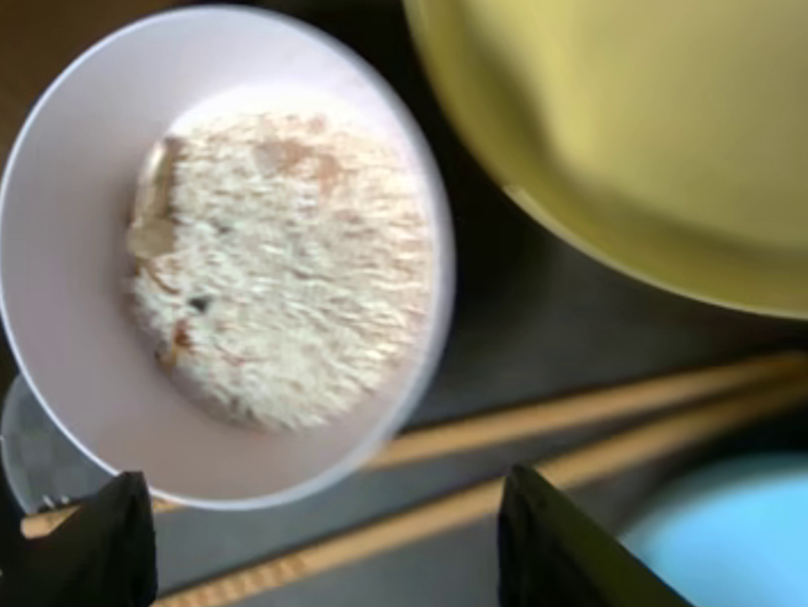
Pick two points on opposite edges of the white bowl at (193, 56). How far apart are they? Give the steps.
Actual span ≈ 12.1 cm
Opposite edges: (223, 8), (223, 507)
Span in pixels = 507 - 8 = 499 px
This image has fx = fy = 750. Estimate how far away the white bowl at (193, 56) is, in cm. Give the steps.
Distance from the camera = focal length · actual span / span in pixels = 750 · 12.1 / 499 = 18.2 cm
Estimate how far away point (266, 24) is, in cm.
17.3
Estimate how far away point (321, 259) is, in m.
0.20
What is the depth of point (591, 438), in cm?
19.7
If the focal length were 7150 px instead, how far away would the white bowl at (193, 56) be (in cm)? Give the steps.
Distance from the camera = focal length · actual span / span in pixels = 7150 · 12.1 / 499 = 173.4 cm
